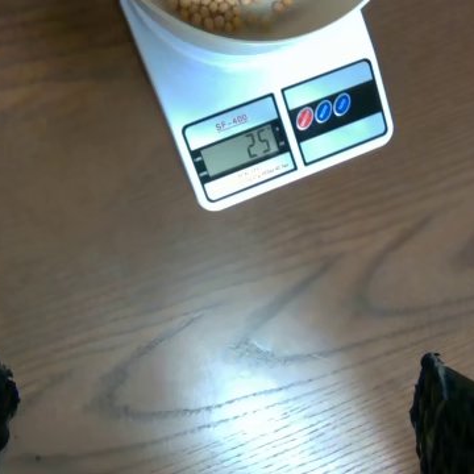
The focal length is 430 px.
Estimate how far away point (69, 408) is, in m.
0.31
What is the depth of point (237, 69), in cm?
28.3
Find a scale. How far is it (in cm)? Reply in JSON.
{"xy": [277, 112], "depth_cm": 29.1}
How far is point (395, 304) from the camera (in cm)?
33.3
